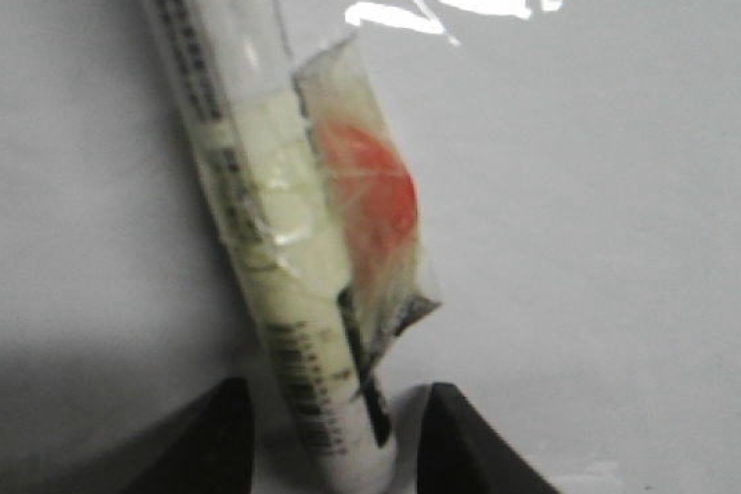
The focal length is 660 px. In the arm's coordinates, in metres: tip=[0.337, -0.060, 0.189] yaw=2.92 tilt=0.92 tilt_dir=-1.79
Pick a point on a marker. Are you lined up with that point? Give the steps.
Marker: at (209, 3)
Going straight down, the gripper lands at: (337, 429)
Error right in the picture ~ -0.016 m
Error up in the picture ~ 0.027 m
Picture right, in the arm's axes = (cos(yaw), sin(yaw)) = (cos(2.92), sin(2.92)) = (-0.976, 0.220)
Picture up, in the arm's axes = (-sin(yaw), cos(yaw)) = (-0.220, -0.976)
Move = error right * picture right + error up * picture up = -0.016 * (-0.976, 0.220) + 0.027 * (-0.220, -0.976) = (0.010, -0.030) m
Goal = tip + move = (0.337, -0.060) + (0.010, -0.030) = (0.347, -0.090) m
Distance to move = sqrt(0.010**2 + (-0.030)**2) = 0.032 m
Lined up (within 0.02 m)? 0.032 >= 0.02, so no
